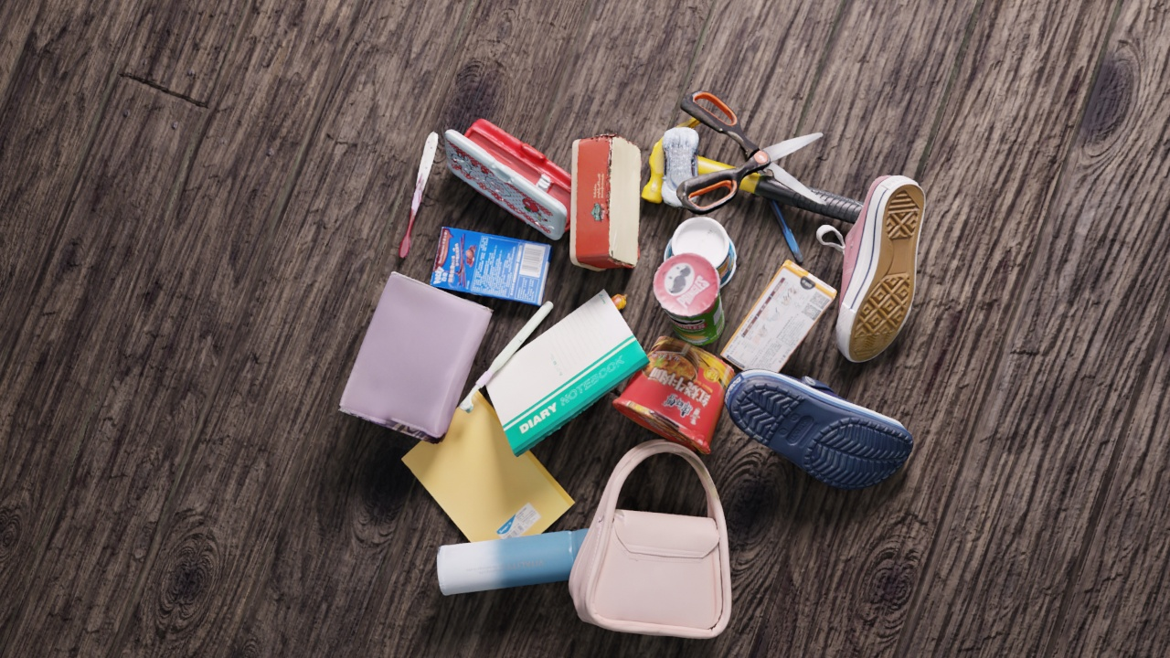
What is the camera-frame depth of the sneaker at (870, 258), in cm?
105.3
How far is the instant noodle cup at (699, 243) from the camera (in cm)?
108.0
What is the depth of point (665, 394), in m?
1.011
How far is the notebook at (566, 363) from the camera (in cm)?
109.3
